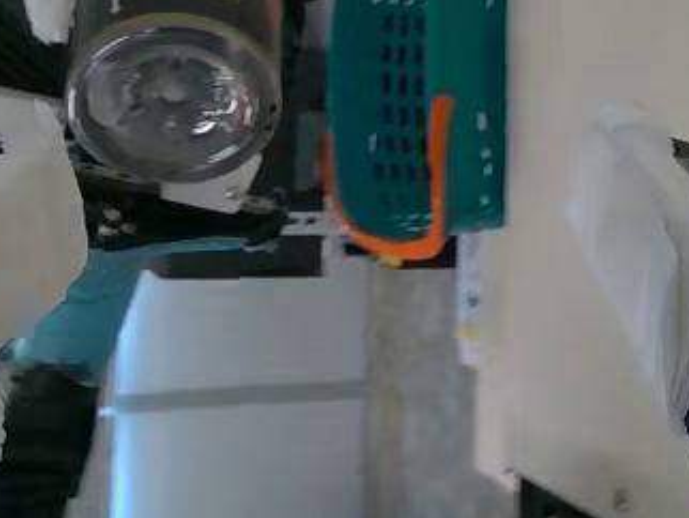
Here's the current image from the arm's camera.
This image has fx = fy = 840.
- the spot at (x=540, y=292)-the spot at (x=411, y=311) closer to camera: the spot at (x=540, y=292)
- the spot at (x=647, y=20) vs the spot at (x=319, y=446) nearer camera: the spot at (x=647, y=20)
- the spot at (x=411, y=195) camera distance: 88.6 cm
